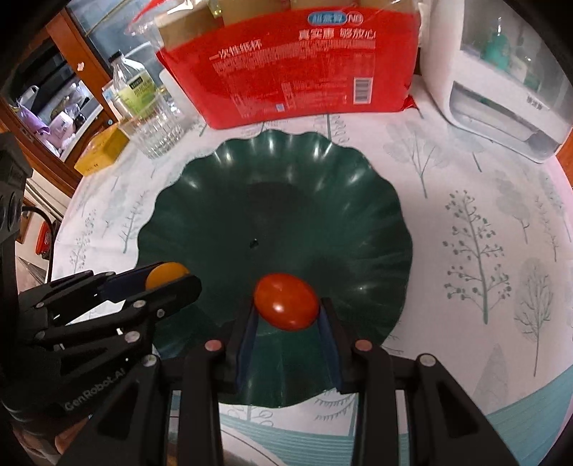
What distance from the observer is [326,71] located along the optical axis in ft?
0.568

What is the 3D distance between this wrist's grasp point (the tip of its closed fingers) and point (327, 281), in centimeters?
4.0

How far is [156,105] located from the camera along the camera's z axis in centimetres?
22.0

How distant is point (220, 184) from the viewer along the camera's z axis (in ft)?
0.682

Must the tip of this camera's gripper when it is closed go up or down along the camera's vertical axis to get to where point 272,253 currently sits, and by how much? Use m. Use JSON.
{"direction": "up", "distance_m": 0.031}

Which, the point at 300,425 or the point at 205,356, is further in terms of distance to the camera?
the point at 300,425

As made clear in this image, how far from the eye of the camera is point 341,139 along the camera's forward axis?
0.216 m

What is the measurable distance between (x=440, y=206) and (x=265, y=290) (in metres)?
0.174

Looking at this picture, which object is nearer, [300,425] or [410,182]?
[300,425]

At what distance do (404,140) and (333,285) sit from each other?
0.600 feet

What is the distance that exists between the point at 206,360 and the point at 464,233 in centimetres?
21.4

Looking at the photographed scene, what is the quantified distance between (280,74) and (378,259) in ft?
0.677

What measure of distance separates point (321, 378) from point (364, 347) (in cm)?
6.5

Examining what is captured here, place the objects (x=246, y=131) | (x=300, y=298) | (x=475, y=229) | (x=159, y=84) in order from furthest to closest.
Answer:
(x=159, y=84)
(x=246, y=131)
(x=475, y=229)
(x=300, y=298)

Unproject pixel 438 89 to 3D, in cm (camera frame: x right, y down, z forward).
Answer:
(19.5, -20.3, 17.6)

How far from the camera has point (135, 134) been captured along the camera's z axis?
0.771ft

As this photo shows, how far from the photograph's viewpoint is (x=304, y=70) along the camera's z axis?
17.2 centimetres

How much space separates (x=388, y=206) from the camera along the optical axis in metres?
0.151

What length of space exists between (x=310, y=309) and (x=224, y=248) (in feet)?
0.351

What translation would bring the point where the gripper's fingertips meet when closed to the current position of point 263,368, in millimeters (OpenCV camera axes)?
(-18, 50, 8)

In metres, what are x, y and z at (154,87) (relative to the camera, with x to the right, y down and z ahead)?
(-0.263, -0.315, 0.286)

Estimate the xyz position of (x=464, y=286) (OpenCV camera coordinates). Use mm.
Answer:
(147, 33, 136)

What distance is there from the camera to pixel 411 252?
132 mm

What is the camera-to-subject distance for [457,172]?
0.174m

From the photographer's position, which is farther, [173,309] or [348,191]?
[348,191]

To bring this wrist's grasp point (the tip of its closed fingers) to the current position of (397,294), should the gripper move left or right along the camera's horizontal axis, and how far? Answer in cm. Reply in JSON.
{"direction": "right", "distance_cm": 7.0}

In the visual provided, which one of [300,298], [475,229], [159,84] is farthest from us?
[159,84]
